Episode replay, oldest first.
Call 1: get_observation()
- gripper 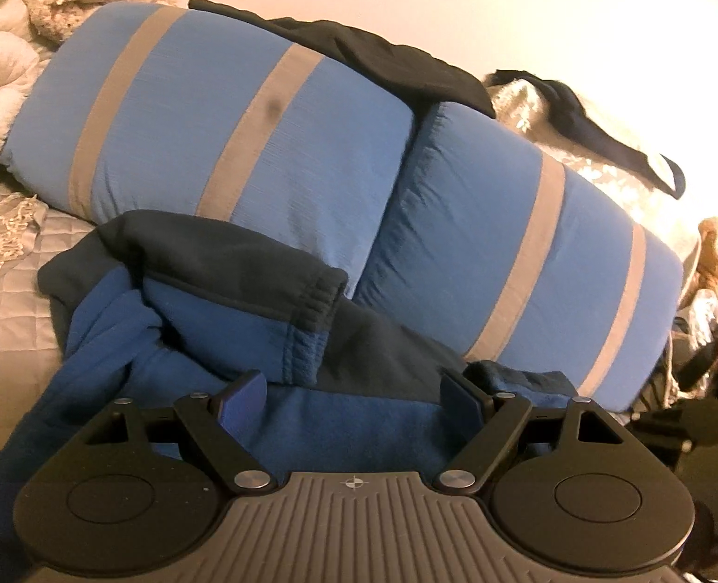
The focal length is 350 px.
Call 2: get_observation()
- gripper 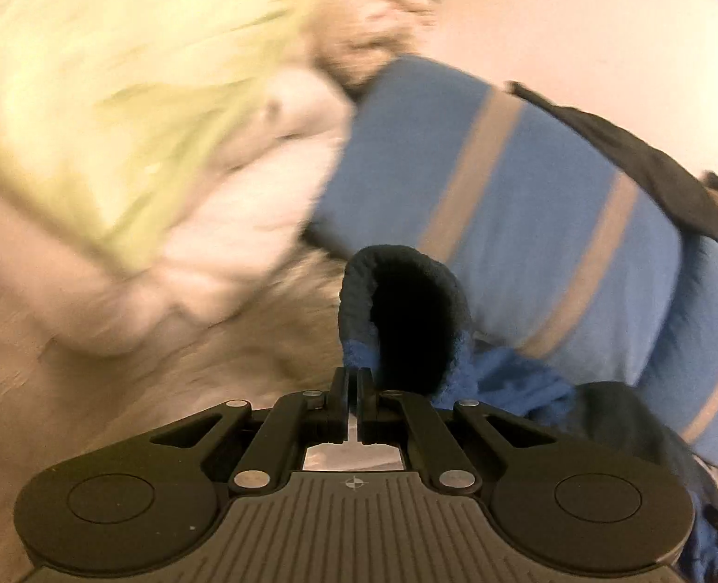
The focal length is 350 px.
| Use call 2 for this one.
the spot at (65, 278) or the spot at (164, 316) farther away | the spot at (164, 316) |
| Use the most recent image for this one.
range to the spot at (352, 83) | 42.6 centimetres |
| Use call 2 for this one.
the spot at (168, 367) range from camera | 29.7 centimetres |
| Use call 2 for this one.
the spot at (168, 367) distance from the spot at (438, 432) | 30.5 centimetres |
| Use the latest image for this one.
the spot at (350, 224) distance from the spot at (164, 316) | 24.5 centimetres |
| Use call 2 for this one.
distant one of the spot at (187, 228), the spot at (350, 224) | the spot at (350, 224) |
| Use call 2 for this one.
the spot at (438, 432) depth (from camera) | 7.5 centimetres |
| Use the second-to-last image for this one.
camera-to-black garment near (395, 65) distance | 39.8 centimetres |
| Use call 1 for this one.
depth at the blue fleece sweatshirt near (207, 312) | 22.9 centimetres |
